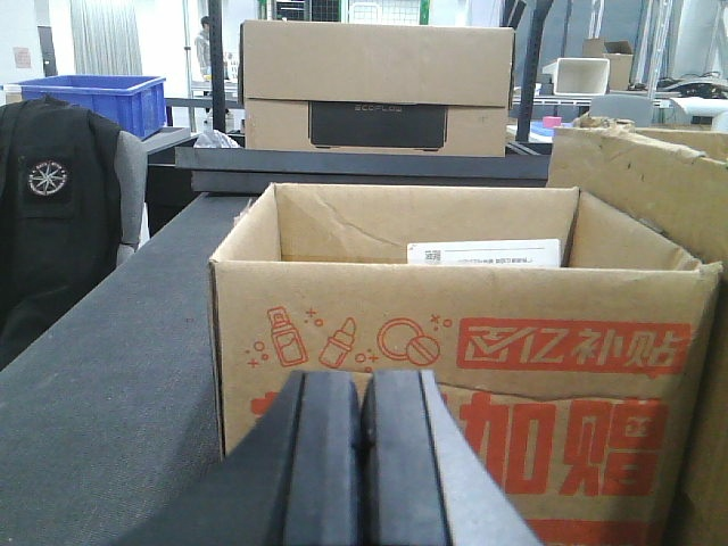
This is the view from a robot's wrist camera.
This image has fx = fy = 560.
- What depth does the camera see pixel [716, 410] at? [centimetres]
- 22.5 cm
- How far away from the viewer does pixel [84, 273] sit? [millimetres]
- 1081 mm
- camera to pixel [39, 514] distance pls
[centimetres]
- 30.6 cm
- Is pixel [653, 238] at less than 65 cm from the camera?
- yes
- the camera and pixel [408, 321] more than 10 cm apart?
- yes
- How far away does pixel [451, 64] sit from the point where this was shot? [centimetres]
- 96.6 cm
